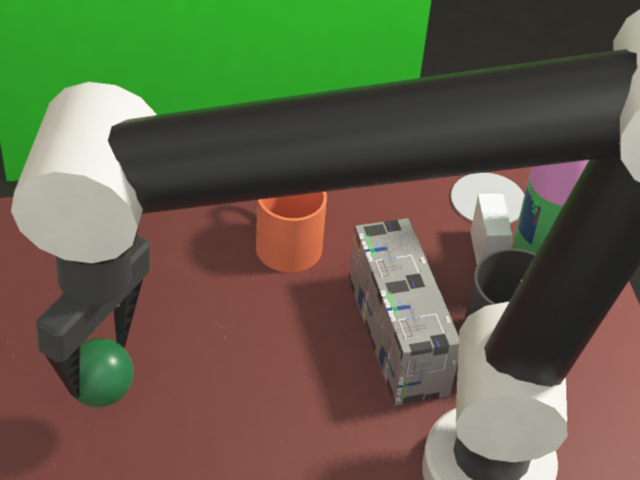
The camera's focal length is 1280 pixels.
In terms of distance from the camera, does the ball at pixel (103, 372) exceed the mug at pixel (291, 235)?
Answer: no
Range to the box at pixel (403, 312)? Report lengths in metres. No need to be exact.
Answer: 1.3
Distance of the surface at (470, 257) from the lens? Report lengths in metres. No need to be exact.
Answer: 1.5
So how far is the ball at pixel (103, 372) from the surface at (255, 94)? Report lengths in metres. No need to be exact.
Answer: 1.6
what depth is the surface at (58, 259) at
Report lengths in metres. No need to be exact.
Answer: 1.1
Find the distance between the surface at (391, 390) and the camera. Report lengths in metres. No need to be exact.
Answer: 1.3
